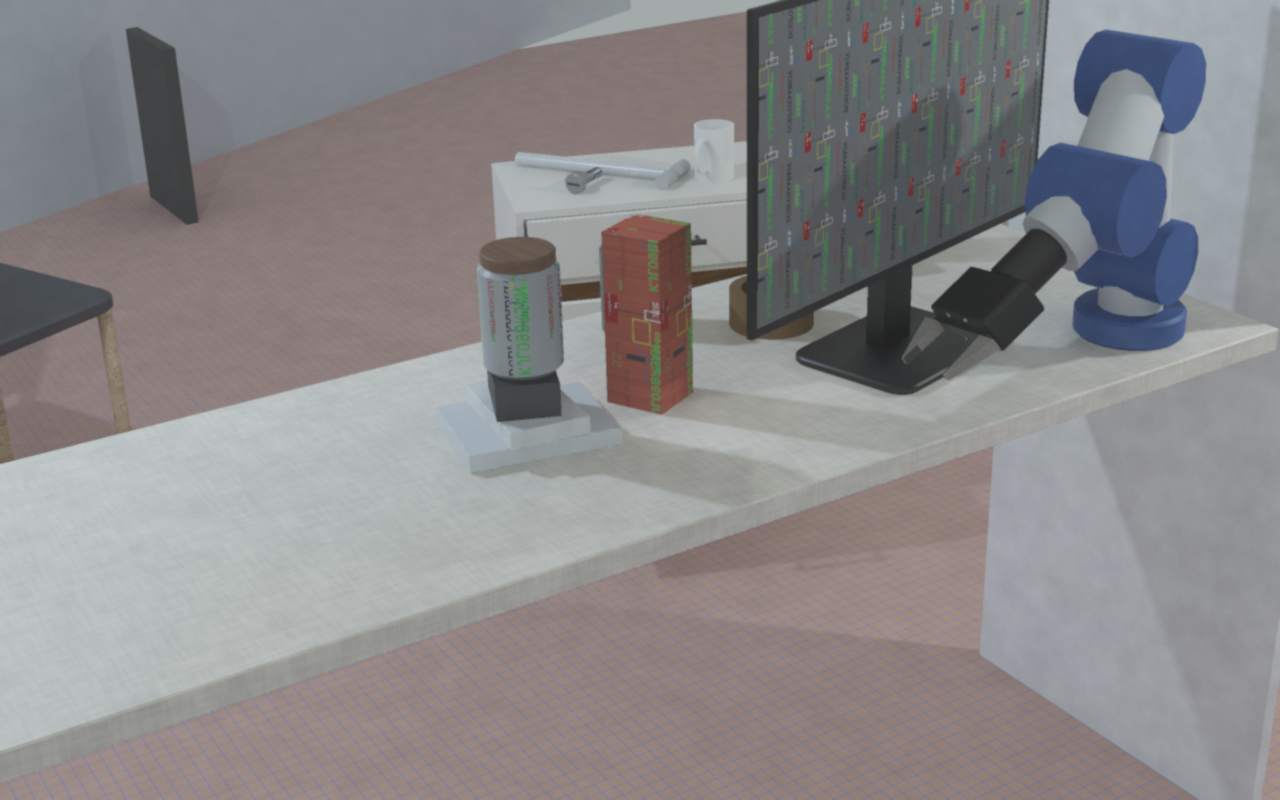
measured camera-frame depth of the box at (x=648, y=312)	1.90 m.
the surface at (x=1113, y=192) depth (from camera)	1.78 m.
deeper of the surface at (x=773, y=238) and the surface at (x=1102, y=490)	The surface at (x=1102, y=490).
